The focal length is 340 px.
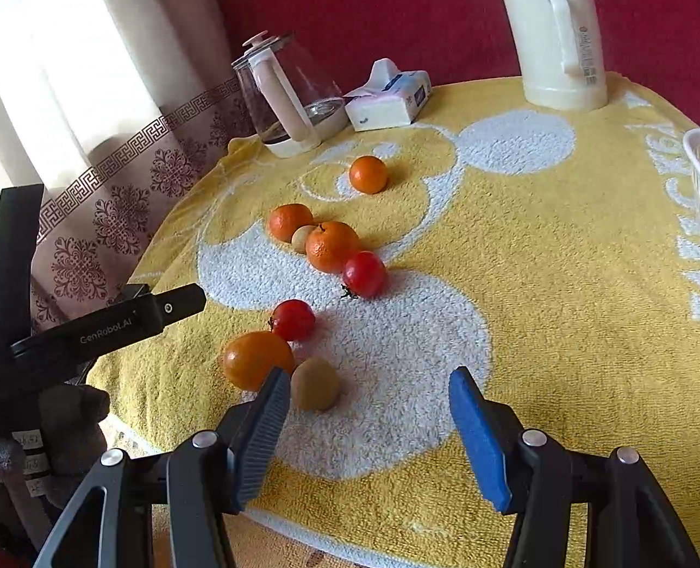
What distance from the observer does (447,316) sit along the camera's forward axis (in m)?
0.19

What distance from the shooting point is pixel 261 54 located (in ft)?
1.26

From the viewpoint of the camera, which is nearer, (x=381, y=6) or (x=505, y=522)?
(x=505, y=522)

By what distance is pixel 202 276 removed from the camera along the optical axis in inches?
13.33

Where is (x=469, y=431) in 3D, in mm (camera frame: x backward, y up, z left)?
(-90, -45, -36)

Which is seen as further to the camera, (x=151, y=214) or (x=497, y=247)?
(x=151, y=214)

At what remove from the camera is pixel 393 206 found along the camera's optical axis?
0.952 feet

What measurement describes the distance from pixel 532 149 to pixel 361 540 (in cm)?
33.9

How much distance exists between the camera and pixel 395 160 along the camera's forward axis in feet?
1.11

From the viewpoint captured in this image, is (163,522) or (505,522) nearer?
(505,522)

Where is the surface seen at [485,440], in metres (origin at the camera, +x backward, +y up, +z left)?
(-0.078, -0.042, -0.036)

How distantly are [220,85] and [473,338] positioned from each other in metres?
1.07

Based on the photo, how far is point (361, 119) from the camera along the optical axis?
44.1 cm

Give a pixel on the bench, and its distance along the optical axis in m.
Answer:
(561,282), 0.171 m

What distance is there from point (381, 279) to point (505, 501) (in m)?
0.17

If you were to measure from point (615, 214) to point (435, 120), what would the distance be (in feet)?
0.92

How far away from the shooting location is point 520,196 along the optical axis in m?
0.23

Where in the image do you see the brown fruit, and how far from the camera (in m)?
(316, 384), 0.170 m

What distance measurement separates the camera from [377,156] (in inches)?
14.05
